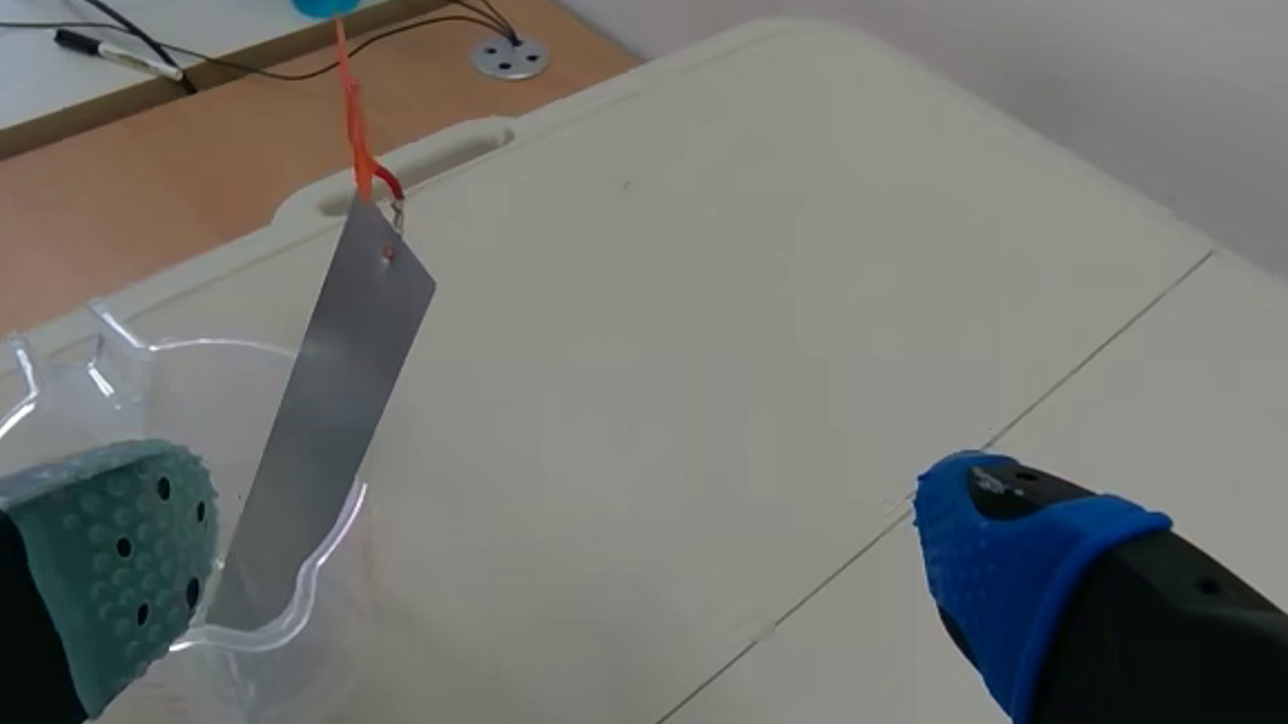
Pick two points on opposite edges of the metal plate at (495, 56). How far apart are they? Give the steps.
True size: about 7.0 cm
Edges: (473, 57), (547, 57)
Size in pixels = 547 - 473 = 74 px
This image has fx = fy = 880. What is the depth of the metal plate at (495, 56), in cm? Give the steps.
Distance from the camera = focal length * true size / size in pixels = 880 * 7.0 / 74 = 83.2 cm
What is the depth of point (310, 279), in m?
0.35
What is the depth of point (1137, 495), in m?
0.32
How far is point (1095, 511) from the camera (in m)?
0.09
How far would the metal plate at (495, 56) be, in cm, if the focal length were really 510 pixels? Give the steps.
Distance from the camera = focal length * true size / size in pixels = 510 * 7.0 / 74 = 48.2 cm
